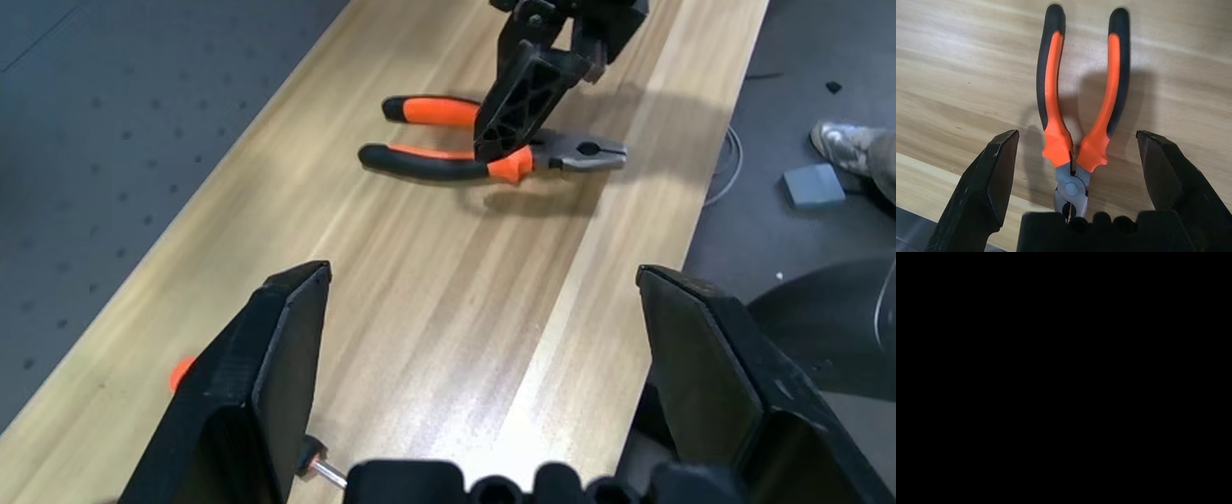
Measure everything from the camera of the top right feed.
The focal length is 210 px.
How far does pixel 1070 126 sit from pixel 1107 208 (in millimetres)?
67

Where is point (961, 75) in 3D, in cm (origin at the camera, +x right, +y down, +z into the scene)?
(-8.0, -4.0, 16.5)

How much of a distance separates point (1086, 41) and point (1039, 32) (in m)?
0.035

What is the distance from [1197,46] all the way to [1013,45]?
124mm

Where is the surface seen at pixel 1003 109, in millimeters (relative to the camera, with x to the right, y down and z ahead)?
(-46, -12, 161)

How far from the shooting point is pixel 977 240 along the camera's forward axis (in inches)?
2.97

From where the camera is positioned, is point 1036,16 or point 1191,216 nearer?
point 1191,216

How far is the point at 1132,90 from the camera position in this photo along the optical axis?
14.0 cm

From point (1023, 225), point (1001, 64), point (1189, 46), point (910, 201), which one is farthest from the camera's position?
point (910, 201)

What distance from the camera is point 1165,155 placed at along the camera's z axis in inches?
3.64

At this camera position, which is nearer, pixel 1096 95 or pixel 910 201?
pixel 1096 95

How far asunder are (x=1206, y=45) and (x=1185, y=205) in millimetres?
102

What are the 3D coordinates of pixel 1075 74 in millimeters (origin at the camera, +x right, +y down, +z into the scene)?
(10, -36, 147)

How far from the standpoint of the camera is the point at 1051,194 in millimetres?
161

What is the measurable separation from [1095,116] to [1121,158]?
3.5 centimetres

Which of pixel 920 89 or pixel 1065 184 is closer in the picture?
pixel 1065 184

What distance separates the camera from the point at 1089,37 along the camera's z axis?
0.465 feet

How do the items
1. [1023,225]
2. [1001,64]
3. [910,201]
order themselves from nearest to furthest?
[1023,225] < [1001,64] < [910,201]

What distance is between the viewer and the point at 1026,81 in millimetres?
155

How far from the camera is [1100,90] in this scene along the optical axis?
0.144 meters

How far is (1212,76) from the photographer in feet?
0.422

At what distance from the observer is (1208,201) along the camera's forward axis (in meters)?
0.070

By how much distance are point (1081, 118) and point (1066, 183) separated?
0.153 feet
